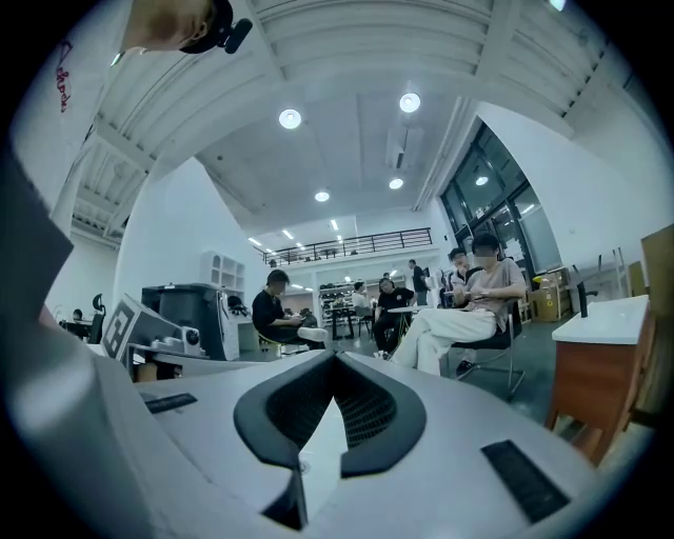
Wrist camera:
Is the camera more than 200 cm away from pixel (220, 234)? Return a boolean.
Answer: true
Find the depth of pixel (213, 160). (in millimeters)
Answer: From where the picture was taken, pixel (213, 160) is about 3942 mm away.
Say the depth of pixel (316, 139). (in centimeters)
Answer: The depth of pixel (316, 139) is 408.8 cm.
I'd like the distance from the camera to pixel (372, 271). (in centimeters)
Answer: From the lens, pixel (372, 271) is about 622.4 cm away.
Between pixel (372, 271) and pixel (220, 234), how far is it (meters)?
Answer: The distance of pixel (220, 234) from pixel (372, 271) is about 5.160 m.
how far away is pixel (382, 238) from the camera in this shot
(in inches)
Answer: The camera sees pixel (382, 238) at a depth of 245.9 in.
